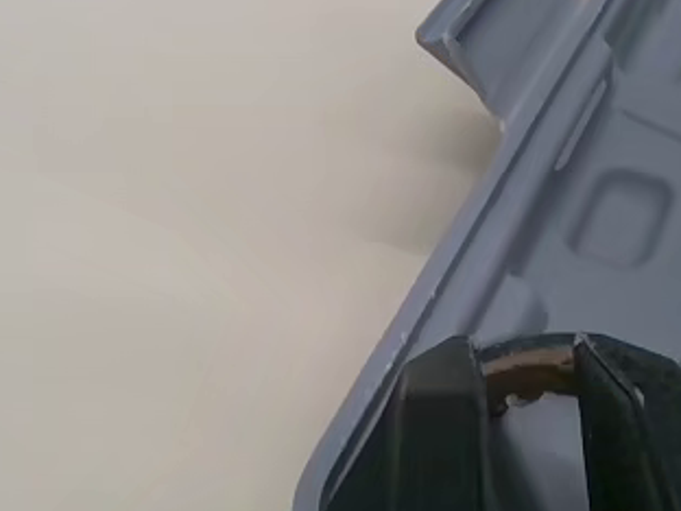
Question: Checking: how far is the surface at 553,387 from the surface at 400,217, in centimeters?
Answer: 5.7

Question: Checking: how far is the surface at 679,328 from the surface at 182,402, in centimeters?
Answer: 7.8

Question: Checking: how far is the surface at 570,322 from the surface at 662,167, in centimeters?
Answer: 4.0

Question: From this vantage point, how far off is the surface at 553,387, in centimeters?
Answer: 11.1

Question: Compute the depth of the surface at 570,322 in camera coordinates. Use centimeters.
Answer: 12.6

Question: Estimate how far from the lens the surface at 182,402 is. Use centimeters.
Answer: 14.0

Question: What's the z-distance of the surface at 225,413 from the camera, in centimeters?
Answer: 13.7

